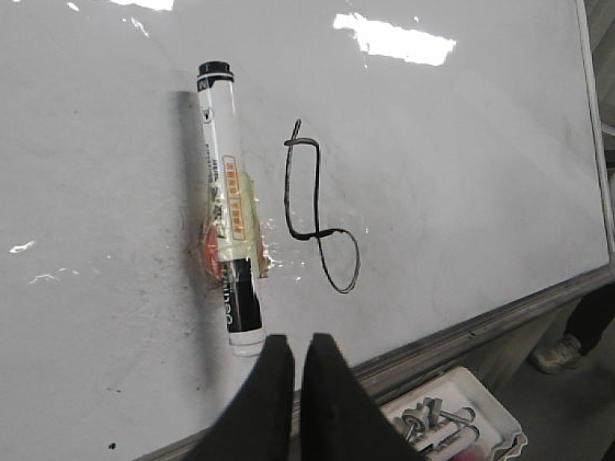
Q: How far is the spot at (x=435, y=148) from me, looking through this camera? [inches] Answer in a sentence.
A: The depth of the spot at (x=435, y=148) is 14.3 inches.
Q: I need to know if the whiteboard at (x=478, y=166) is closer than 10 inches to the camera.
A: No
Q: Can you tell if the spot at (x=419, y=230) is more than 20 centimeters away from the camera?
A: Yes
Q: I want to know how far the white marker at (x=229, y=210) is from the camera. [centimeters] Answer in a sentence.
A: The camera sees the white marker at (x=229, y=210) at a depth of 21.1 centimeters.
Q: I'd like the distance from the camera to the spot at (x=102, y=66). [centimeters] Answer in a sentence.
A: The z-distance from the camera to the spot at (x=102, y=66) is 20.1 centimeters.
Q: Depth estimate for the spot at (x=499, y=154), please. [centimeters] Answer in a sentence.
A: Looking through the camera, the spot at (x=499, y=154) is about 43.2 centimeters away.
